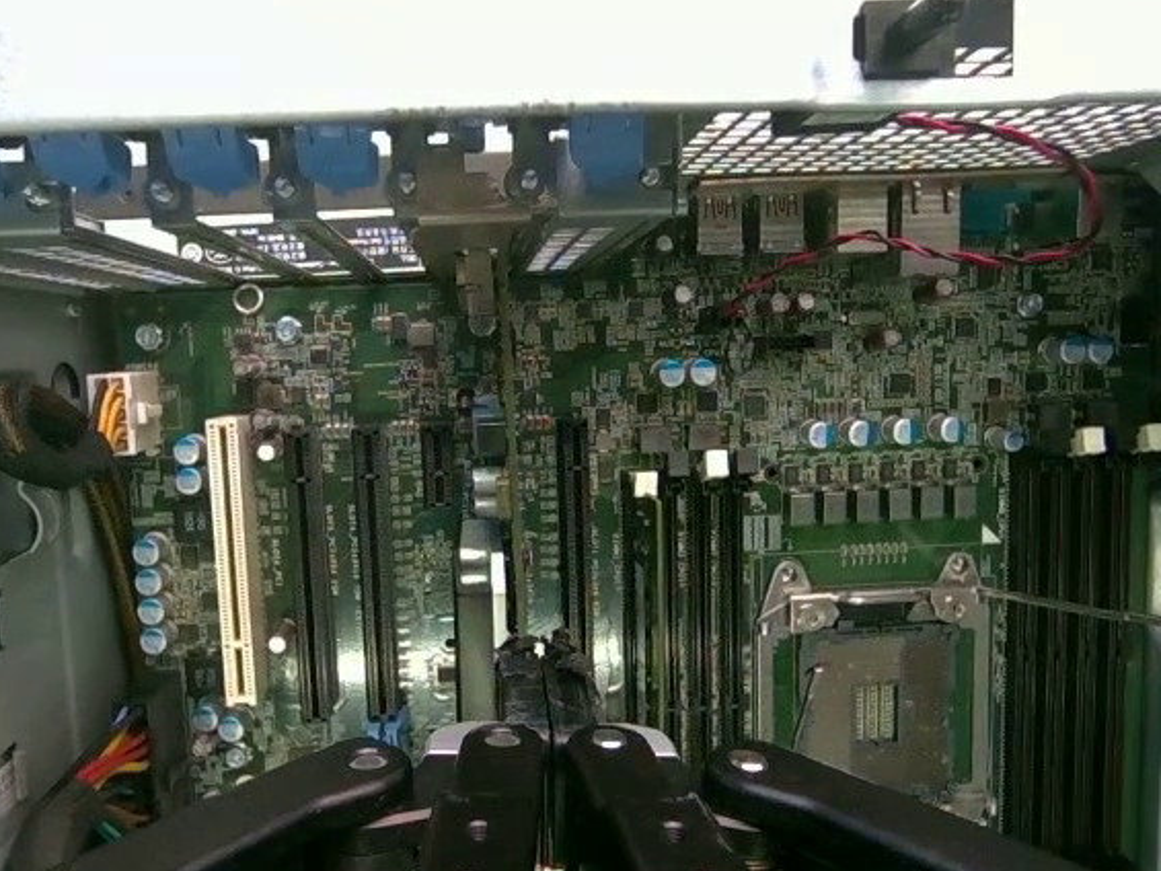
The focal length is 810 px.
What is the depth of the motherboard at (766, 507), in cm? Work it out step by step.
True span ≈ 31.0 cm
Edges: (133, 504), (1126, 509)
Span in the image = √((1126 - 133)² + (509 - 504)²) = 993 px
Distance from the camera = focal length · true span / span in the image = 810 · 31.0 / 993 = 25.3 cm
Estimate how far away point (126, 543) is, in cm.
24.4
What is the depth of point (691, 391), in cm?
24.9
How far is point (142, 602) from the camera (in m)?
0.240
